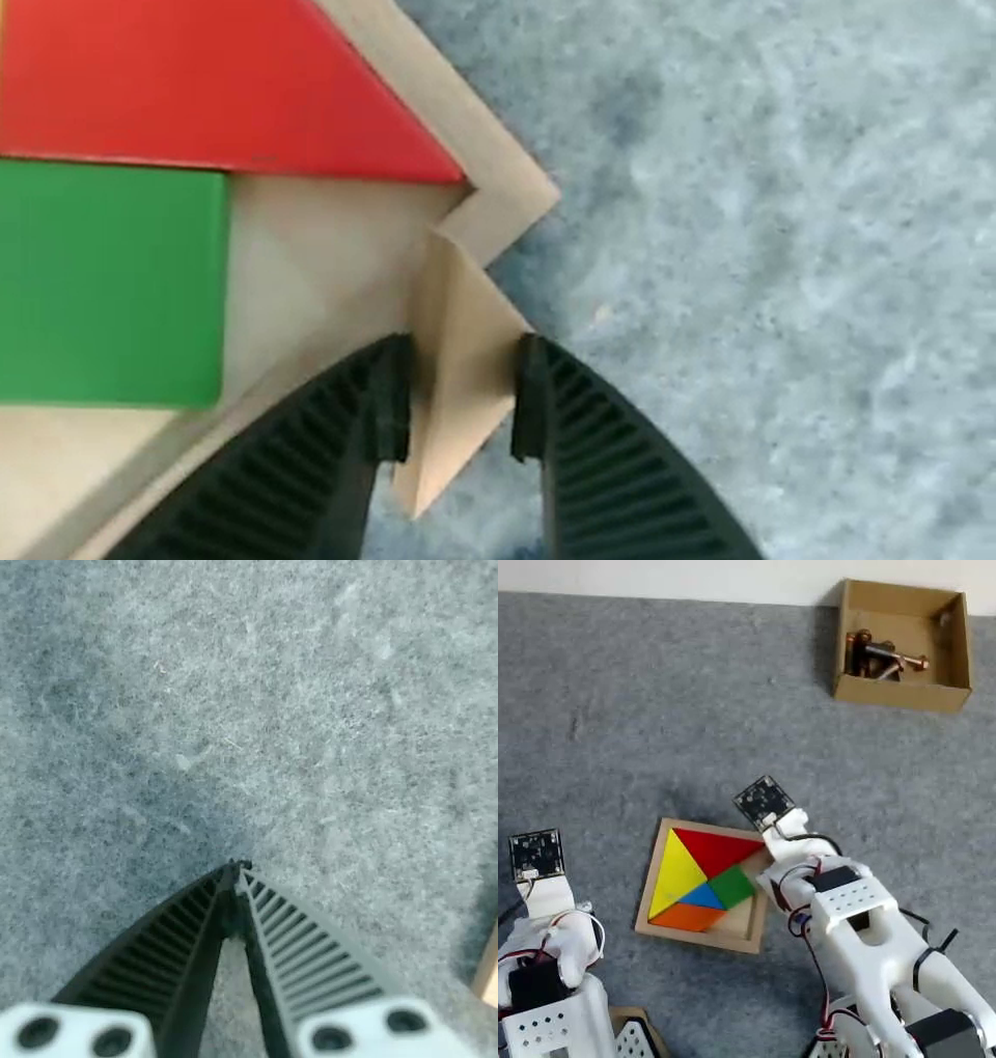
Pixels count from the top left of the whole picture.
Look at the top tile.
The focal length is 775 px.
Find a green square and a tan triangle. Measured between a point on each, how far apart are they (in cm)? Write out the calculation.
Green square: at (91, 278), depth ≈ 11.2 cm
Tan triangle: at (456, 301), depth ≈ 11.3 cm
Difference across the image ≈ 5.2 cm
Depth difference = 11.3 - 11.2 = 0.1 cm
Total distance = sqrt(difference across the image^2 + depth difference^2) = sqrt(5.2^2 + 0.1^2) = 5.2 cm
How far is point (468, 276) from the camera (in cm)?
11.4
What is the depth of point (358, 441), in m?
0.10
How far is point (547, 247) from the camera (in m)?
0.13
